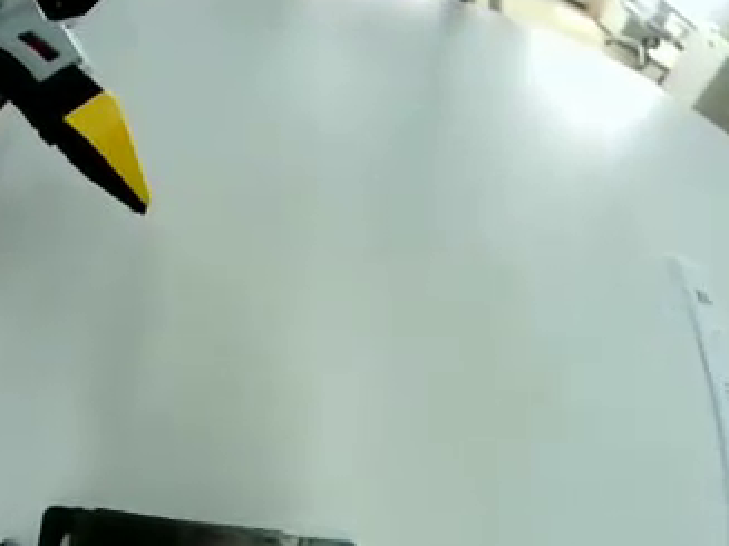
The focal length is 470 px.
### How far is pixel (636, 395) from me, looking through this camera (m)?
About 0.263 metres from the camera.

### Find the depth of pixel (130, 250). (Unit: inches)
The depth is 9.4 inches.

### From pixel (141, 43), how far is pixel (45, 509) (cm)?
~41.1 centimetres

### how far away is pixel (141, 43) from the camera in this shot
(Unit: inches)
Close to 15.1 inches.

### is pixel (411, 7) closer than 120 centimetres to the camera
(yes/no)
yes

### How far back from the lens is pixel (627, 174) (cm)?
Roughly 42.2 centimetres from the viewpoint.

